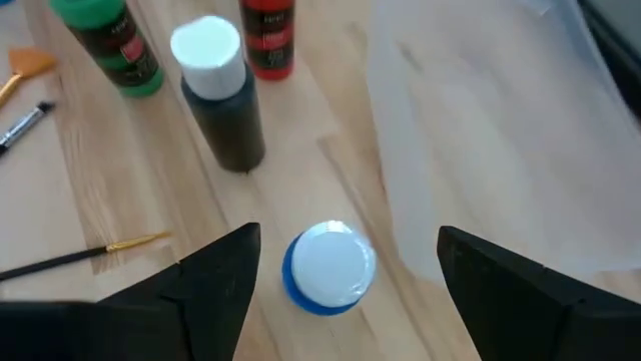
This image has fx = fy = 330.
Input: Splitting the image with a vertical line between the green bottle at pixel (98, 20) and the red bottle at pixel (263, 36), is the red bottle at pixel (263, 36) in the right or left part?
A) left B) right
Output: B
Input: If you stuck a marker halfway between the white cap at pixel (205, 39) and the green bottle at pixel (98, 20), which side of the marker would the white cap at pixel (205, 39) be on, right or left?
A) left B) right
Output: B
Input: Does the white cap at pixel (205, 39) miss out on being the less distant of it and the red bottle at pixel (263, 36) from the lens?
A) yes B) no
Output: B
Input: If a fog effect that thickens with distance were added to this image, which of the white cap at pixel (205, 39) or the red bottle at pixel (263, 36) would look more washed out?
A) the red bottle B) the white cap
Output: A
